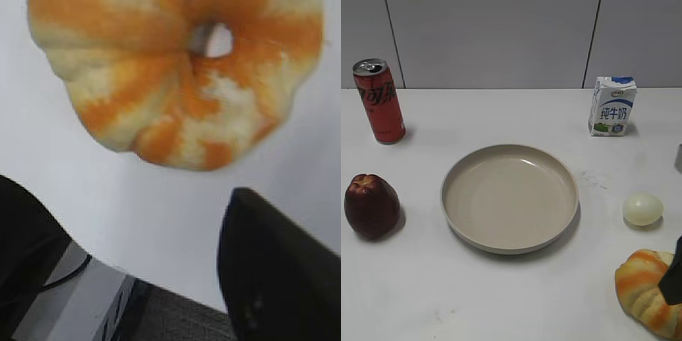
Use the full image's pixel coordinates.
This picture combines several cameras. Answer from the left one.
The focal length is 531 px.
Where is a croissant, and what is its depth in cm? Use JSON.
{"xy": [170, 14], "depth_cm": 15.8}
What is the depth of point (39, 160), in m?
0.22
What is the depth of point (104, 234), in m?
0.23
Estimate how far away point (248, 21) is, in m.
0.17
